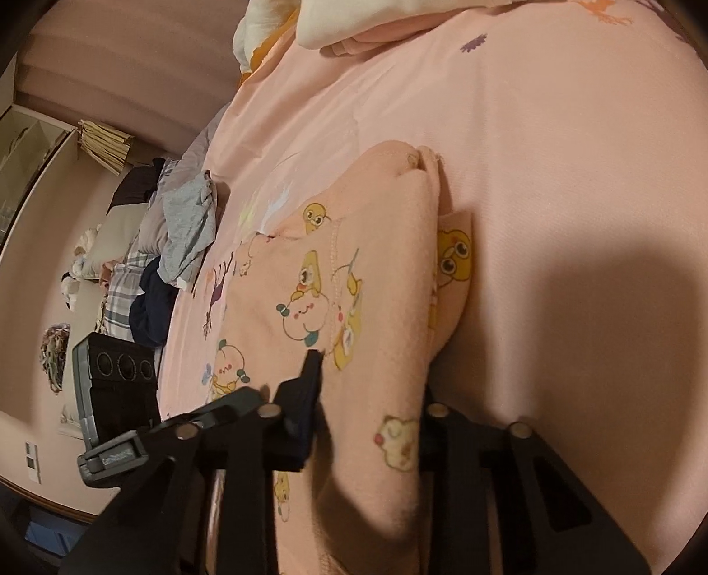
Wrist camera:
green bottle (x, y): No green bottle in this image
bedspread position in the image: (x=579, y=173)
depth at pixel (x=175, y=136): 44.2 inches
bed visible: Yes
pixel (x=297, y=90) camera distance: 12.6 inches
